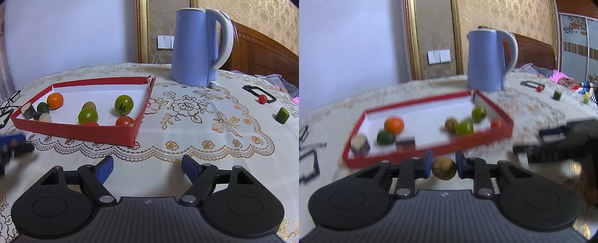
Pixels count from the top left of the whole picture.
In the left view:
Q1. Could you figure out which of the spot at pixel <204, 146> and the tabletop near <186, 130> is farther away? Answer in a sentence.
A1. Seen from the camera, of the spot at pixel <204, 146> and the tabletop near <186, 130> the further one is the tabletop near <186, 130>.

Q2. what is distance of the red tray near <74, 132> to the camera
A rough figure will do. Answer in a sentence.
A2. From the lens, the red tray near <74, 132> is about 182mm away.

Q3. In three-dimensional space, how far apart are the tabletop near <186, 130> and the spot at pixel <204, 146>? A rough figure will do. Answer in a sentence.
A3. Measured in 3D, the distance from the tabletop near <186, 130> to the spot at pixel <204, 146> is 39mm.

